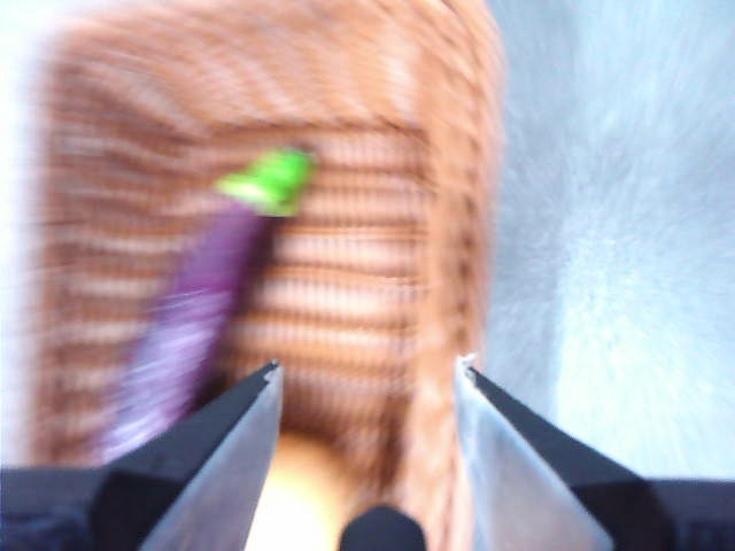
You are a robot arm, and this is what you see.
Is the eggplant within 5 cm of the gripper's line of approach? Return a boolean.
False
How far away is the basket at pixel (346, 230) from the hand's fingertips? Reply in plain English.
The basket sits 11.5 cm from the gripper's fingertips.
Tell me whether the jaws would still fall short of the eggplant once pushed 17 cm along their axis. Return a boolean.
False
